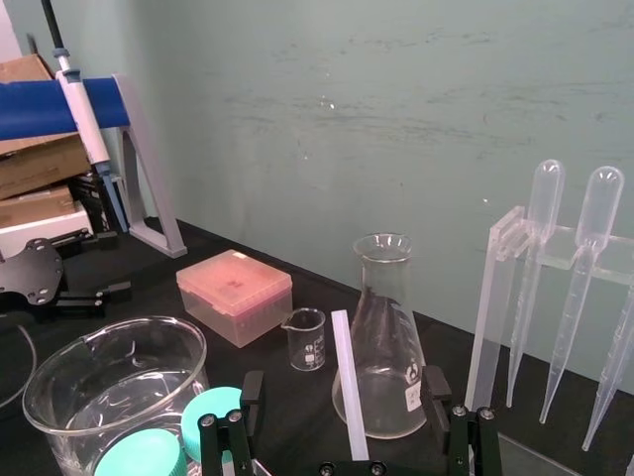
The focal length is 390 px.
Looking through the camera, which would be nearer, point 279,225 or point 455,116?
point 455,116

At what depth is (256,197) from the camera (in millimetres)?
1057

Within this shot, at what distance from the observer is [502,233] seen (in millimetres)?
202

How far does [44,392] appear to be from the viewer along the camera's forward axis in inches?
8.33

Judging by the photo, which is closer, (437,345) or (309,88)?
(437,345)

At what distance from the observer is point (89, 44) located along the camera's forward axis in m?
1.44

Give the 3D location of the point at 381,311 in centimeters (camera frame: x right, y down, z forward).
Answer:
(4.4, 4.9, 28.3)

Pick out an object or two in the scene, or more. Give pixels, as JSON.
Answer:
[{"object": "tilted stirring rod", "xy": [349, 398]}]

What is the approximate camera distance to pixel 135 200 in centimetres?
70.2

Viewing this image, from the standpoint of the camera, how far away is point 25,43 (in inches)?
79.05

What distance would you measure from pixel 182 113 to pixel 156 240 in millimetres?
644

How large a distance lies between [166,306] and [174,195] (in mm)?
965

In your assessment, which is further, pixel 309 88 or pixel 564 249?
pixel 309 88

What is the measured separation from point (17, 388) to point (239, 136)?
76.2 centimetres

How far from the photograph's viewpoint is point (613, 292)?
0.53 m

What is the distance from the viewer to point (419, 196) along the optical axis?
2.329ft

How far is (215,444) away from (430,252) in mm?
648

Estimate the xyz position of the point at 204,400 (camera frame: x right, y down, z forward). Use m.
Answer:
(-0.057, 0.076, 0.189)
